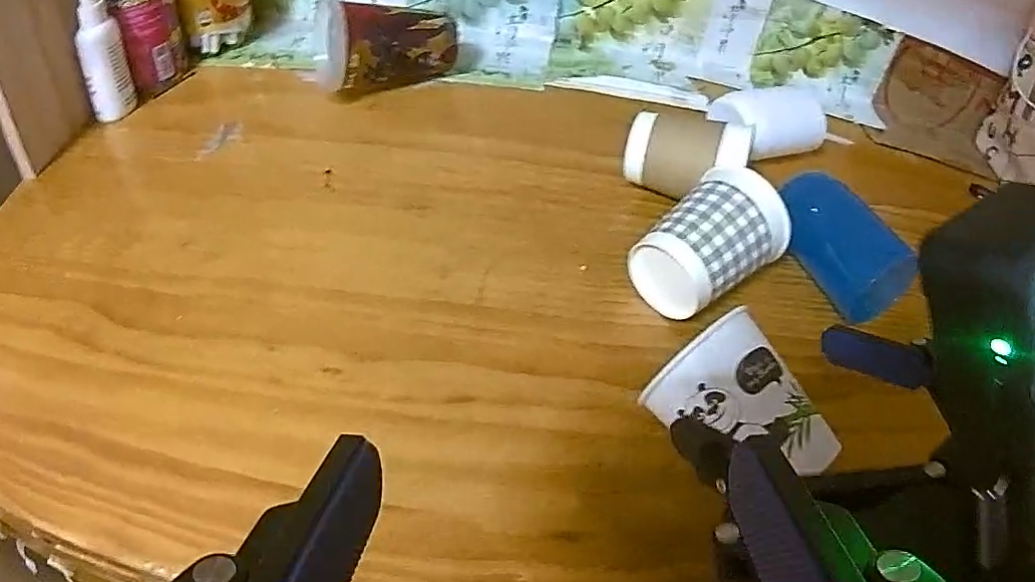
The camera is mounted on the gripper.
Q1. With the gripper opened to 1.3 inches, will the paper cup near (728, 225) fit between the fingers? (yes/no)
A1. no

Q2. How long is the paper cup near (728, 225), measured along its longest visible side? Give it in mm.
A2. 105 millimeters, roughly.

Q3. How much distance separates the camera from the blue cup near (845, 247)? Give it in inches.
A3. Roughly 14.4 inches from the viewpoint.

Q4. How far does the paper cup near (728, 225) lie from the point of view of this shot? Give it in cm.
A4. Approximately 34.4 centimeters.

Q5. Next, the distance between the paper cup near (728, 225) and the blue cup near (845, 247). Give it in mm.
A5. Close to 91 millimeters.

